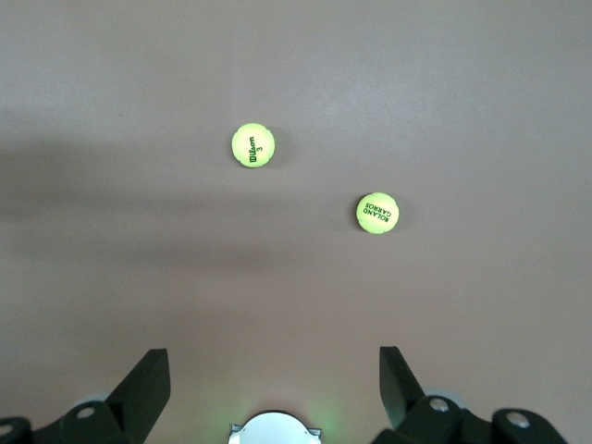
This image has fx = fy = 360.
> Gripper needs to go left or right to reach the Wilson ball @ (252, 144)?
Left
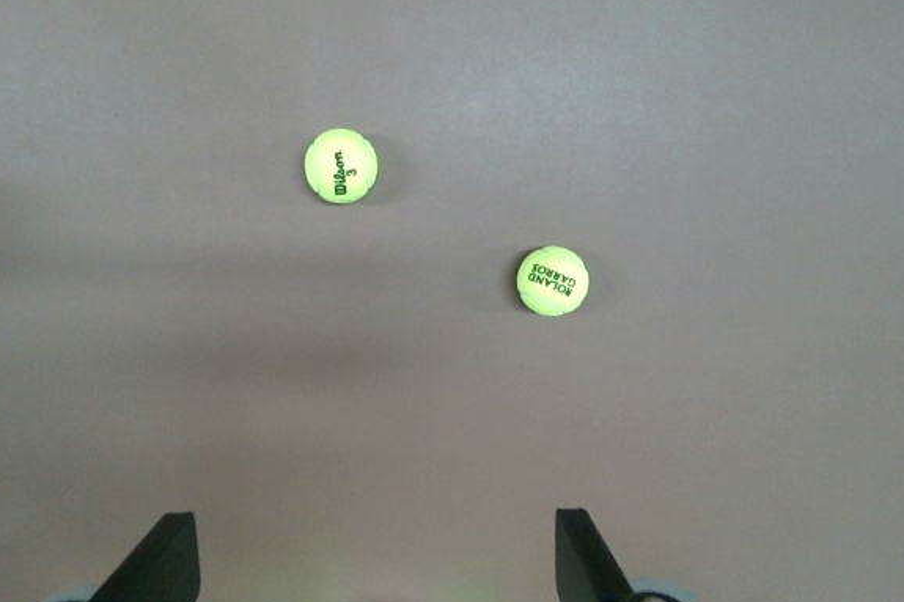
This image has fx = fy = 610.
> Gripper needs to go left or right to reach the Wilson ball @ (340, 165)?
Left
